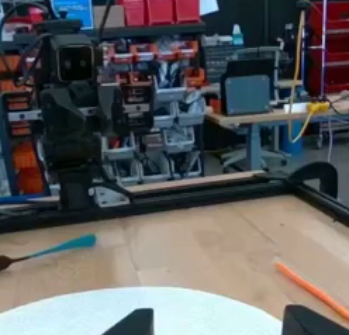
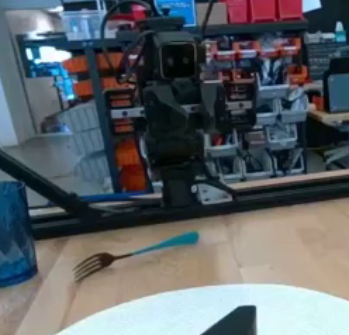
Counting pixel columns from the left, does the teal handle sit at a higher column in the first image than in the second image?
no
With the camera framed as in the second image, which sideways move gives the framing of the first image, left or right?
right
